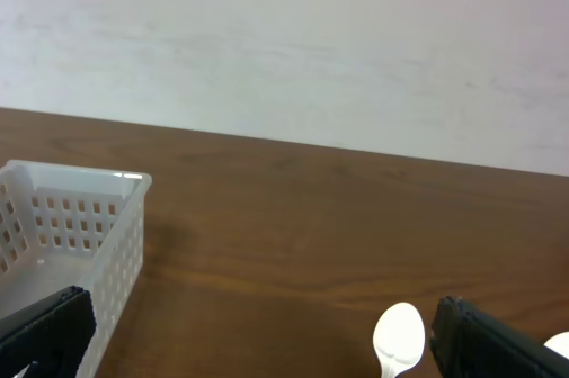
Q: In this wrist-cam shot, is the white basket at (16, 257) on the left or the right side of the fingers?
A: left
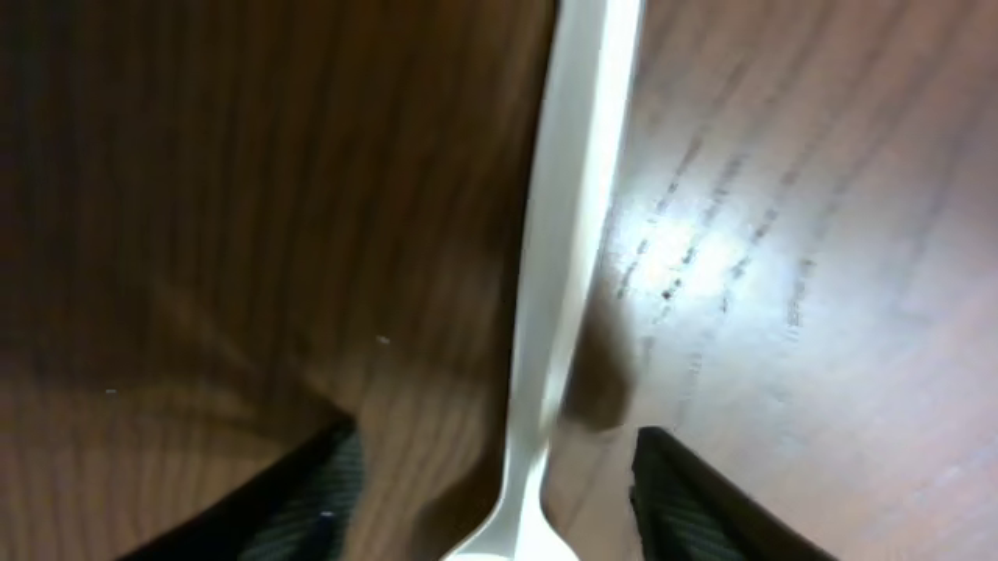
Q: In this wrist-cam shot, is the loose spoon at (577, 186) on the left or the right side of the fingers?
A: right
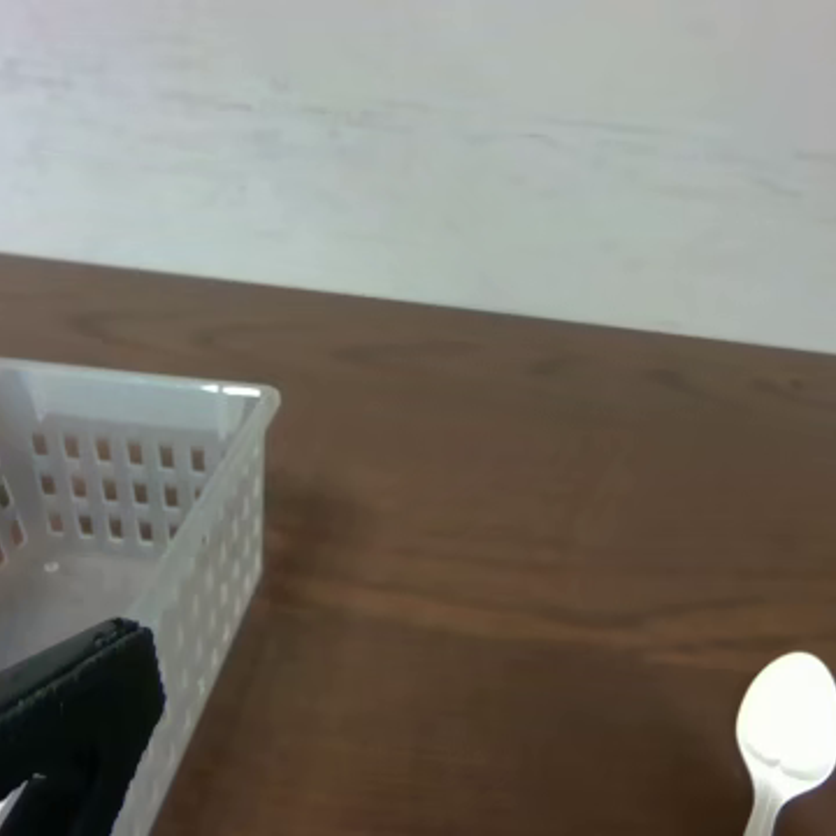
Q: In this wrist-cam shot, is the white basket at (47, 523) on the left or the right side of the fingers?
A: left
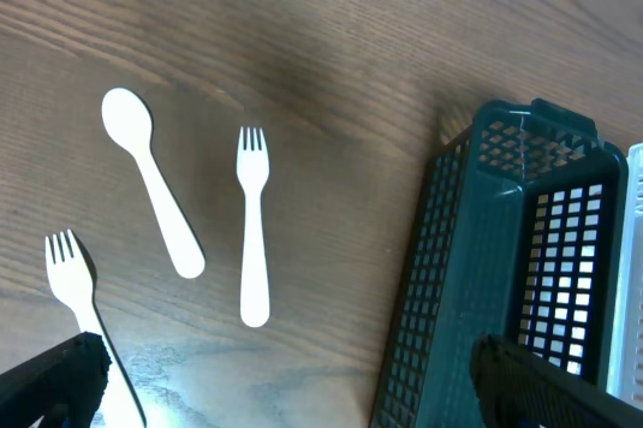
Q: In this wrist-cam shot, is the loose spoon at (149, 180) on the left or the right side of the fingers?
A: left
